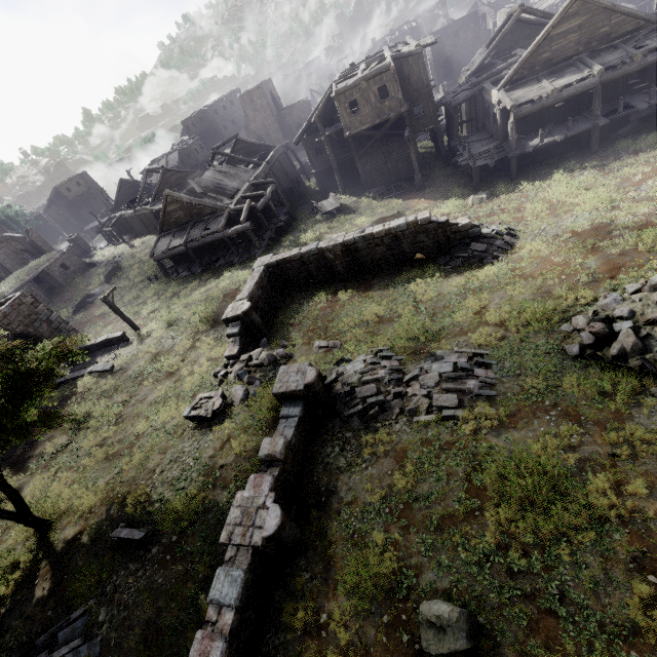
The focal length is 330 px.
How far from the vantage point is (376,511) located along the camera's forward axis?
867cm

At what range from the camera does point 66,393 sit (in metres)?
18.7

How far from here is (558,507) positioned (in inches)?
259

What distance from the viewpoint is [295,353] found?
15.9m

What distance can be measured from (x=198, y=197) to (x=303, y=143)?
450 inches

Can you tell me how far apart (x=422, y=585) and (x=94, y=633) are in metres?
9.17

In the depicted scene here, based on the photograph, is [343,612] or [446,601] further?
[343,612]

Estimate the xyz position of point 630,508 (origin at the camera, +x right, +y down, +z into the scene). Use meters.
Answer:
(5.76, 3.43, 6.25)

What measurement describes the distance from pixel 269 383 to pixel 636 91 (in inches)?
1132

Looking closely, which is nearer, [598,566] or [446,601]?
[598,566]

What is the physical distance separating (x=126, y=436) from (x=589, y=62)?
32554mm

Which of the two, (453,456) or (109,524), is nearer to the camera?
(453,456)

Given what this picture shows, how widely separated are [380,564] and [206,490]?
22.2 ft

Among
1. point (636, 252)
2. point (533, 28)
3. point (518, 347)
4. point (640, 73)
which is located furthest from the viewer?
point (533, 28)

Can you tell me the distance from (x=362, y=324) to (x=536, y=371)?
7.71m

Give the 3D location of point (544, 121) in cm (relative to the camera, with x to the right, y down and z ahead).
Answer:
(1454, -1392, 2211)

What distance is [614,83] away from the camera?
2069cm

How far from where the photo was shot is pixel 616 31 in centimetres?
1930

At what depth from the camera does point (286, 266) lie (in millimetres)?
20438

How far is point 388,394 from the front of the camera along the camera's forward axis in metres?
11.8

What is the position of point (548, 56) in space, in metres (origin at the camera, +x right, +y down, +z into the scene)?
(13.66, -16.84, 20.38)

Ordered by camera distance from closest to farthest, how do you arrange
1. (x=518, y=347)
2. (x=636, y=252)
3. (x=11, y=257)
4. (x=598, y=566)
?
(x=598, y=566) < (x=518, y=347) < (x=636, y=252) < (x=11, y=257)

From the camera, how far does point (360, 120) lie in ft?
85.6
